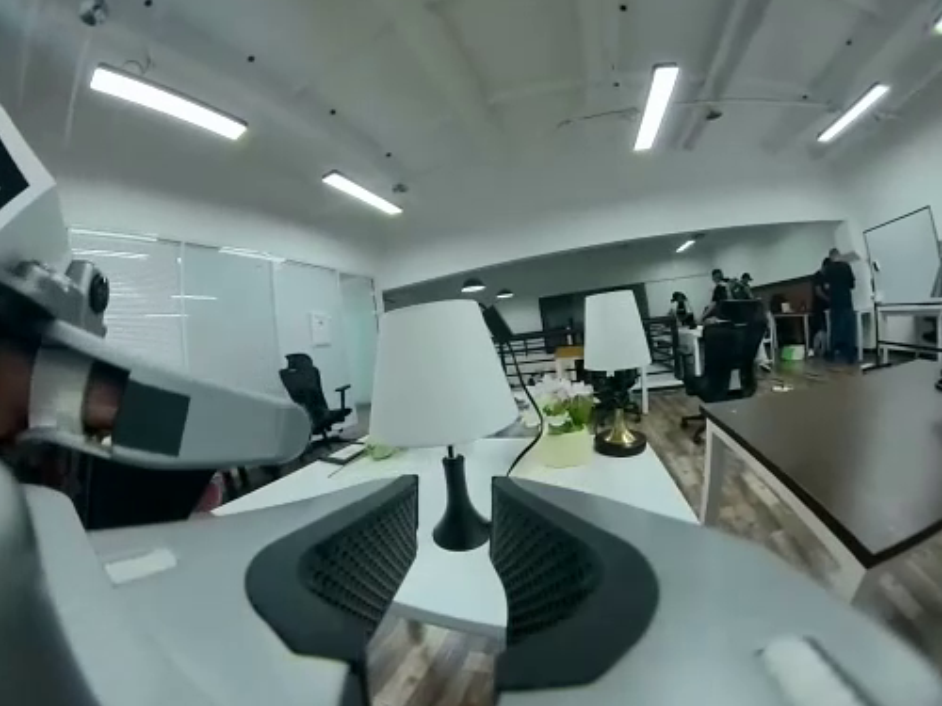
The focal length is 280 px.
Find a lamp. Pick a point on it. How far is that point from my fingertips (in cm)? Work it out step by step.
Where the fingertips would meet: pixel (443, 472), depth ≈ 10.7 cm
Lamp: pixel (441, 377), depth ≈ 32.3 cm
Ahead = object depth - fingertip depth = 32.3 - 10.7 = 21.6 cm
Right of the fingertips ≈ -1.5 cm
Down from the fingertips ≈ -0.9 cm
Distance = sqrt(ahead^2 + right^2 + down^2) = sqrt(21.6^2 + (-1.5)^2 + (-0.9)^2) = 21.7 cm
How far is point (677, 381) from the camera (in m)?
3.394
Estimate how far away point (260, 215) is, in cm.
291.3
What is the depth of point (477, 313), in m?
0.379
